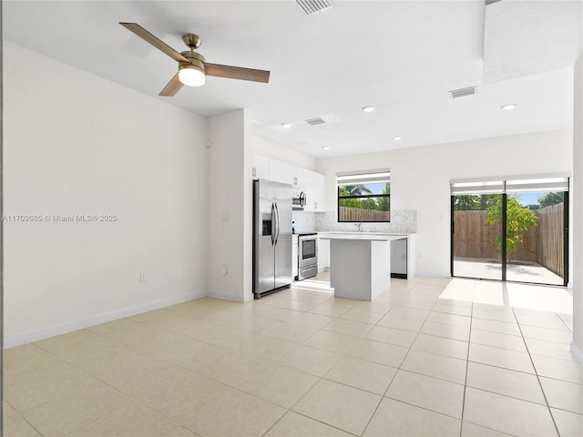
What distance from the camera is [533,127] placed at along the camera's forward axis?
5316 millimetres

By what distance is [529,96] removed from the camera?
4.12 meters

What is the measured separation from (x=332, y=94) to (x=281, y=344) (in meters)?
2.91

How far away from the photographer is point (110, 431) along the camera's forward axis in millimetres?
1885

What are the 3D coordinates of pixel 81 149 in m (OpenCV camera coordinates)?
(-2.20, -0.72, 3.45)

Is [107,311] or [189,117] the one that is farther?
[189,117]

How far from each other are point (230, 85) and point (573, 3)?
9.97ft

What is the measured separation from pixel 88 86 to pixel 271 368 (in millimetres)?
3377

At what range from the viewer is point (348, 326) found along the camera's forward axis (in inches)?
139

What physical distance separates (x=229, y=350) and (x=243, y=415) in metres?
0.94

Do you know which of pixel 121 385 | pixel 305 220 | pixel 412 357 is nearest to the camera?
pixel 121 385

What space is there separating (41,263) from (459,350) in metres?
3.94

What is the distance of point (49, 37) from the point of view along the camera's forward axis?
9.42ft

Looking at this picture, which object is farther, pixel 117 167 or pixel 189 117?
pixel 189 117

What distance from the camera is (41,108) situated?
3150 mm

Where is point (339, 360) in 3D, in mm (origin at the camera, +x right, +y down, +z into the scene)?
(393, 1171, 2711)

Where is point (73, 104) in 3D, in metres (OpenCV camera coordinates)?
(-2.24, -1.17, 3.38)

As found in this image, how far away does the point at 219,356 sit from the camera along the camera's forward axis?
2799 mm

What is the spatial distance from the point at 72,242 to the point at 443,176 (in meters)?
6.09

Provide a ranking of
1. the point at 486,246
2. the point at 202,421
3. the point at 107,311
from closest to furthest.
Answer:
the point at 202,421 → the point at 107,311 → the point at 486,246

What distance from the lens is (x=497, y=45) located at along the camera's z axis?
2713 mm

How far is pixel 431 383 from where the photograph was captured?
2.35m

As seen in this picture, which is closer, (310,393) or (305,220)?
(310,393)
